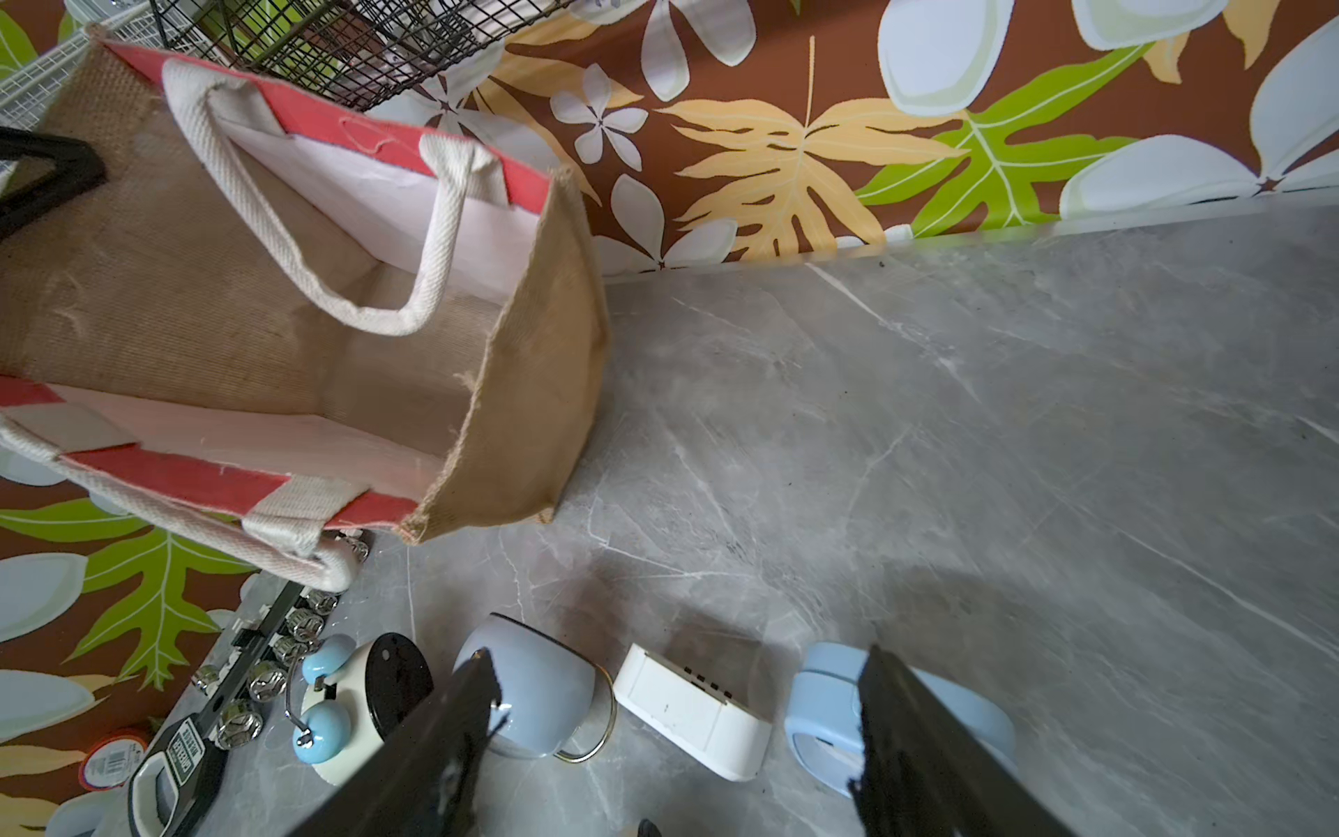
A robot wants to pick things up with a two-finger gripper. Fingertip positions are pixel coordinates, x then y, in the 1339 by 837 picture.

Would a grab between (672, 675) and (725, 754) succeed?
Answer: No

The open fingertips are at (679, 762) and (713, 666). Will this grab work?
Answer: Yes

